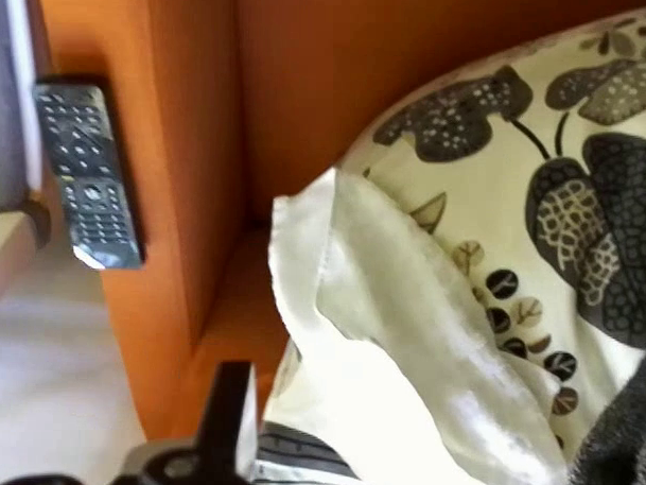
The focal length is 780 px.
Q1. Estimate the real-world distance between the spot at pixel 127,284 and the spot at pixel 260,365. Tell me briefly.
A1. Roughly 138 mm in a straight line.

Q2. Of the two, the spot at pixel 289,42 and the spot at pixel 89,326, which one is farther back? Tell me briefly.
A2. The spot at pixel 89,326 is farther.

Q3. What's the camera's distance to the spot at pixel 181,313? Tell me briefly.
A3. The spot at pixel 181,313 sits about 697 mm away.

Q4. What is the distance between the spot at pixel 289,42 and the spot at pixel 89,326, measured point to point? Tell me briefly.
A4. Around 437 mm, point to point.

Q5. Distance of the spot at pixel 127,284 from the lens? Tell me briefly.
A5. It's about 687 mm away.

